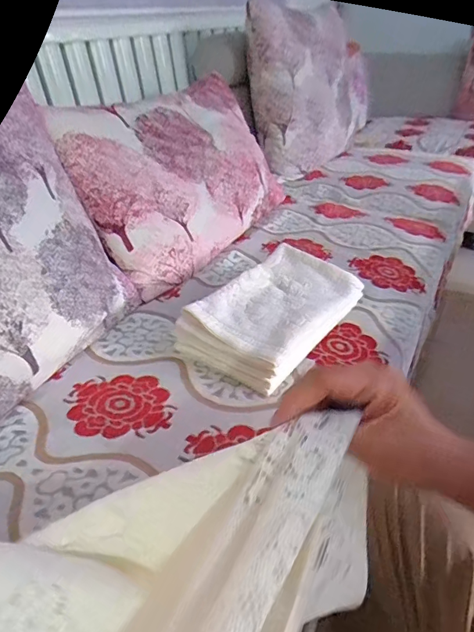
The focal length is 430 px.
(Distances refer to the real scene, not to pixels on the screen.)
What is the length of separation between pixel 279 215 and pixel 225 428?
0.766m

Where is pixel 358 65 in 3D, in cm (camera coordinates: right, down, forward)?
(40.4, -83.3, 142.7)

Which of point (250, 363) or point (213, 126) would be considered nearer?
point (250, 363)

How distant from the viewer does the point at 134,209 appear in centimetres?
87.4

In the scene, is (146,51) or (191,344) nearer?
(191,344)

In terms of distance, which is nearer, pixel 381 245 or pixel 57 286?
pixel 57 286

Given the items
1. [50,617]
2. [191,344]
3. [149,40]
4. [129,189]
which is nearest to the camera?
[50,617]

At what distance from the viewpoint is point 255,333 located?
671 mm

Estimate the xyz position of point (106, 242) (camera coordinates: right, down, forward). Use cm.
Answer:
(-26.7, -15.0, 87.9)

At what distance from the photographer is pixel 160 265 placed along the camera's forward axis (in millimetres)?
902

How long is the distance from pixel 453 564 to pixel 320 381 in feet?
1.019

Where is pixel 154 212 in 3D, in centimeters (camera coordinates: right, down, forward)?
(-17.2, -21.4, 89.3)

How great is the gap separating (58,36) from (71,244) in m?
0.641

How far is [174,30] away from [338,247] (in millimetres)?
836

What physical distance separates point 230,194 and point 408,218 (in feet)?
1.779

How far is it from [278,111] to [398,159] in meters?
0.564

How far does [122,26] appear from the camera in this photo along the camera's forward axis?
1.195 meters

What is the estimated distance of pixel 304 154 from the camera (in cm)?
142.6

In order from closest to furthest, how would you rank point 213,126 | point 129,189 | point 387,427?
point 387,427, point 129,189, point 213,126

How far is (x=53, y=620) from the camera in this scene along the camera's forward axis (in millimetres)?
304

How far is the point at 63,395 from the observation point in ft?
2.211

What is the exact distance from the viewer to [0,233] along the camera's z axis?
622mm

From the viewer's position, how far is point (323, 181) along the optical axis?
1.446 metres
